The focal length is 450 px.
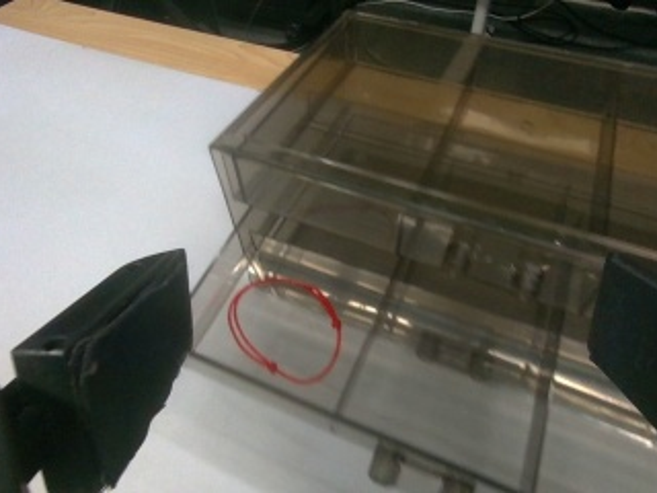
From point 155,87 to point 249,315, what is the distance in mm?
248

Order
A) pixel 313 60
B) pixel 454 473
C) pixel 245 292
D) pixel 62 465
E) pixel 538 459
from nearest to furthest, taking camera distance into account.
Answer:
pixel 62 465 < pixel 454 473 < pixel 538 459 < pixel 313 60 < pixel 245 292

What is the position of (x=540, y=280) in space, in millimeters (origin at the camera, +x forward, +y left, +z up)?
(151, -73, -12)

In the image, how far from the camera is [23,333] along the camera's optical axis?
0.821 ft

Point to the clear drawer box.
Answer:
[485,206]

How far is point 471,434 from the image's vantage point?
206mm

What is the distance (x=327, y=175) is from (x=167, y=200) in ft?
0.579

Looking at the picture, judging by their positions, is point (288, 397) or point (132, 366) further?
point (288, 397)

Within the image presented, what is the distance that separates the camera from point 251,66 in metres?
0.425

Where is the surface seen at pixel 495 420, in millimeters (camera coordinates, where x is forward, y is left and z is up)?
(210, -80, -83)

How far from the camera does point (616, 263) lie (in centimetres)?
8.2

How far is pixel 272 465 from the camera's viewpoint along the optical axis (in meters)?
0.203

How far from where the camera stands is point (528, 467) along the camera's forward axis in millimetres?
194

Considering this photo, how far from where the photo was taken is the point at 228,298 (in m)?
0.258

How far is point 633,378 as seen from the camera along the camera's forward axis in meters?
0.077

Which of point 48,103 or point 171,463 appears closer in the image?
point 171,463

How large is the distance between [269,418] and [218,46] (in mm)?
380

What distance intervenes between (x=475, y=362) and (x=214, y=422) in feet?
0.421
